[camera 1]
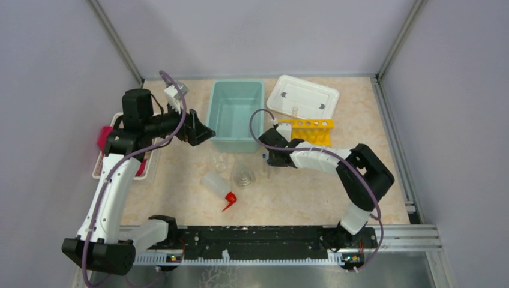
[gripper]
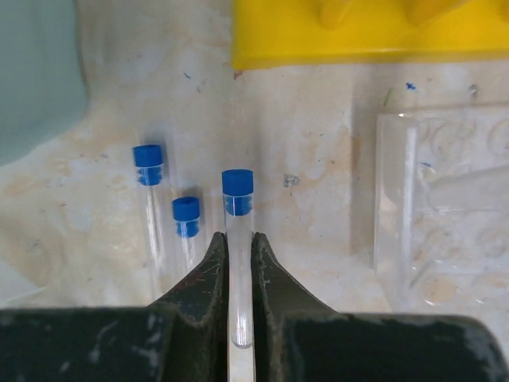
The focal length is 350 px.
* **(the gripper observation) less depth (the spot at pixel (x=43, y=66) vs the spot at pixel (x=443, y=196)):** the spot at pixel (x=43, y=66)
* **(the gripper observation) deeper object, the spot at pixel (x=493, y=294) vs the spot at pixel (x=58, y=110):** the spot at pixel (x=493, y=294)
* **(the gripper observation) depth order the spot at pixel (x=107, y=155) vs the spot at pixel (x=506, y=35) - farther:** the spot at pixel (x=107, y=155)
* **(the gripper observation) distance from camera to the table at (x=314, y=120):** 6 inches
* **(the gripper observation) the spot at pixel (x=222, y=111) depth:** 6 inches
